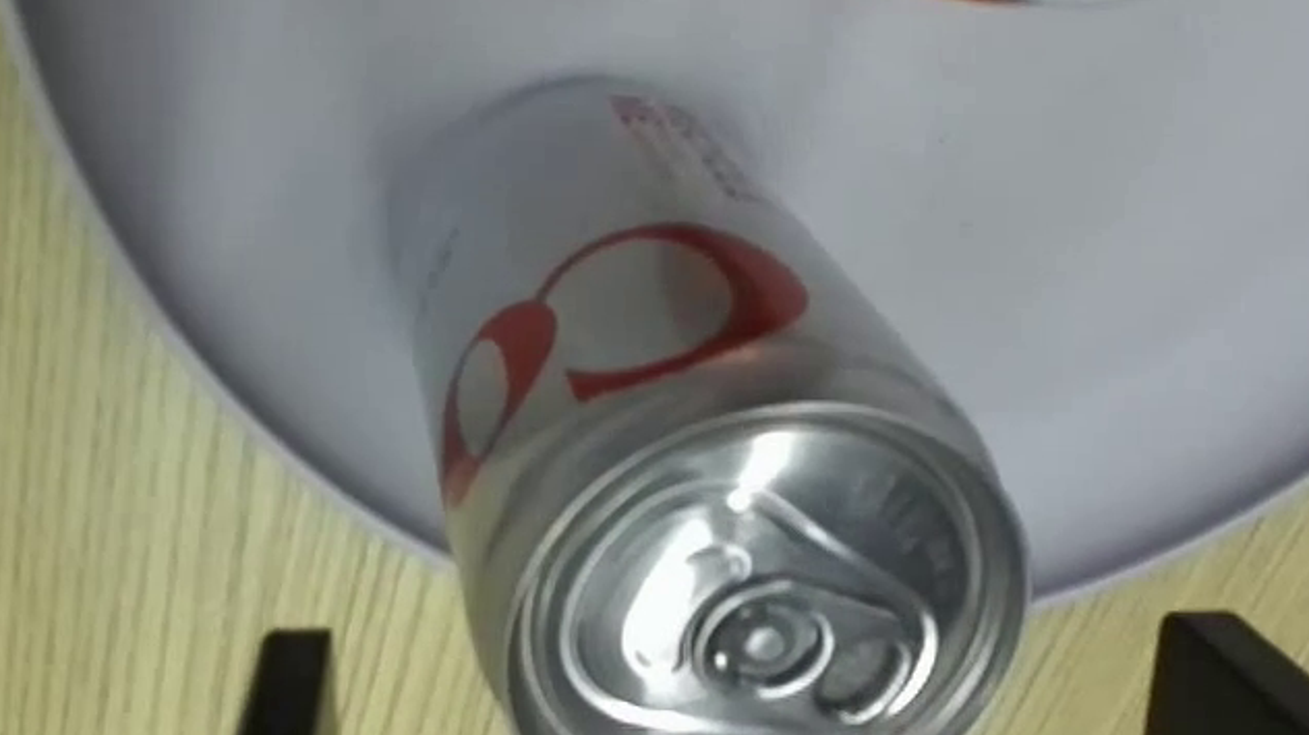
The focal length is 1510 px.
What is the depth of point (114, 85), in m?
0.210
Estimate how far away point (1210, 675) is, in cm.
14.5
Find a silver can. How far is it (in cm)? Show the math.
Pixel: (736, 535)
Opposite edges: (456, 557), (912, 354)
Apparent span = √((912 - 456)² + (557 - 354)²) = 499 px
Physical span ≈ 5.0 cm
Distance from the camera = focal length × physical span / apparent span = 1510 × 5.0 / 499 = 15.1 cm
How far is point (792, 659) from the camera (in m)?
0.152
